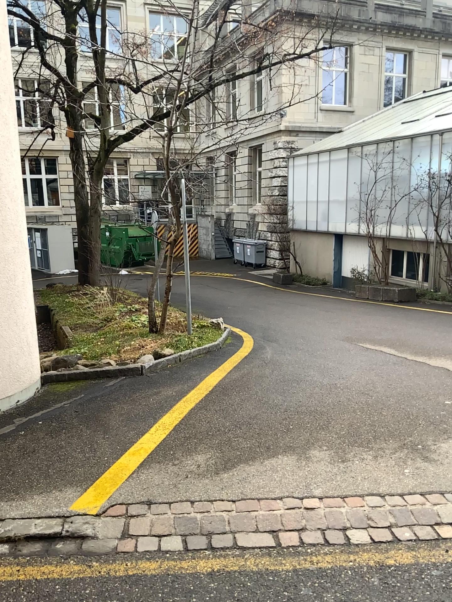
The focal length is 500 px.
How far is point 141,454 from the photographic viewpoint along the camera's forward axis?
10.5 ft

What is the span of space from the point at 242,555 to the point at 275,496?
0.50 metres

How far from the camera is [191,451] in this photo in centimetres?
327

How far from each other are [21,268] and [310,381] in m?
2.86

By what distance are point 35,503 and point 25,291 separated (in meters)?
2.08

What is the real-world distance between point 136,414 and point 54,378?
1314mm

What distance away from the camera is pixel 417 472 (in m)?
3.00

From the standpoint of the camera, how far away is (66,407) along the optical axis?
4.05m

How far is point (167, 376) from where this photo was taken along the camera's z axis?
4.95 meters

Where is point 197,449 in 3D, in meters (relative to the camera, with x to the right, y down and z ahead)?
(-0.18, 1.02, 3.31)

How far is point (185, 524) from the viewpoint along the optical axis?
252 centimetres

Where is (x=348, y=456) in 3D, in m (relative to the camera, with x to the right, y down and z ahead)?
(0.79, 1.04, 3.21)

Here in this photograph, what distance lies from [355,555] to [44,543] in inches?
57.9

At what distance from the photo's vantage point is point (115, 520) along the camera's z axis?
254 cm

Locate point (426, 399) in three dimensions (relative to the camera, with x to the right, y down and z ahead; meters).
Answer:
(1.73, 0.91, 4.31)

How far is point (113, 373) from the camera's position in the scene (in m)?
5.00

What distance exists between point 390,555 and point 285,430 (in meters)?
1.37

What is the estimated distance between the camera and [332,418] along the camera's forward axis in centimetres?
387
